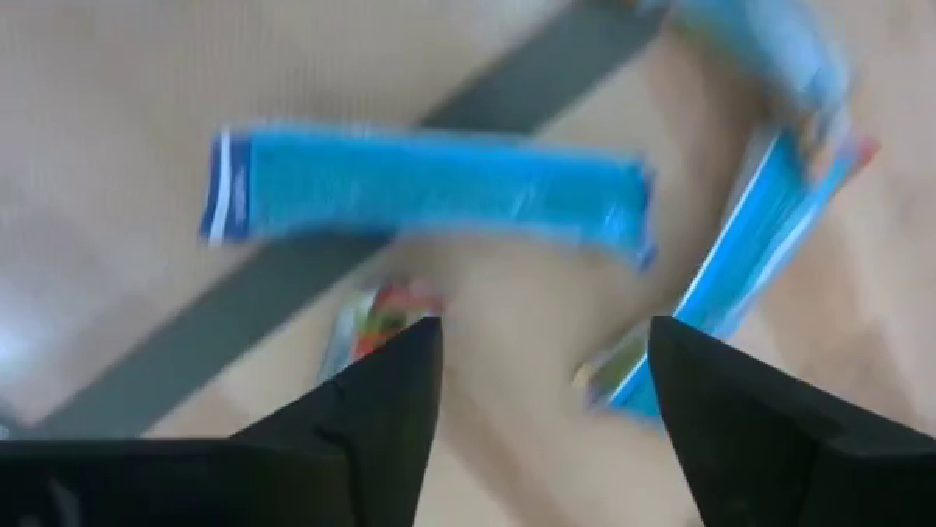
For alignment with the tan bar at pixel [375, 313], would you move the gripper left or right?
left

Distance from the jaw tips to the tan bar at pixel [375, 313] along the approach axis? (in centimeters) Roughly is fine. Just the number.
5

